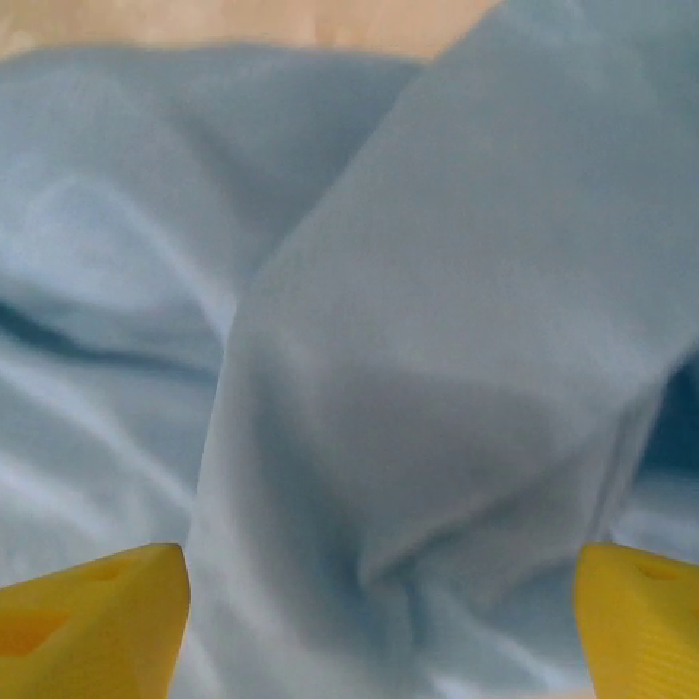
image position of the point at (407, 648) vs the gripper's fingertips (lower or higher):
lower
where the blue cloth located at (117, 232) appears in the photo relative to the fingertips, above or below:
above
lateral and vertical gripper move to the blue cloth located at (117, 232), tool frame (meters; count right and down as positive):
[-0.072, -0.035]
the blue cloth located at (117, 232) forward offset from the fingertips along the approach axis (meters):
0.088
